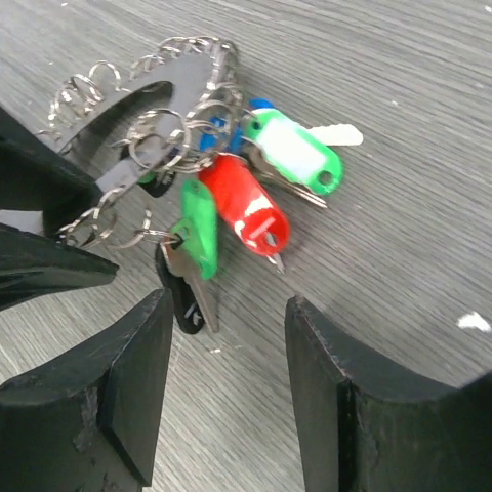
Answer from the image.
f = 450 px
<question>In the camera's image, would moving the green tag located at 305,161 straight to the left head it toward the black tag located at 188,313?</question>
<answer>yes</answer>
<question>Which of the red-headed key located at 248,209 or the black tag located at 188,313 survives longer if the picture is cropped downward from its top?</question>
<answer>the black tag</answer>
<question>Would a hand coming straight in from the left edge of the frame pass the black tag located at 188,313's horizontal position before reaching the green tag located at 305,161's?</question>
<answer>yes</answer>
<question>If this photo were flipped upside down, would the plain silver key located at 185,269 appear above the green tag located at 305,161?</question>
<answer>yes</answer>
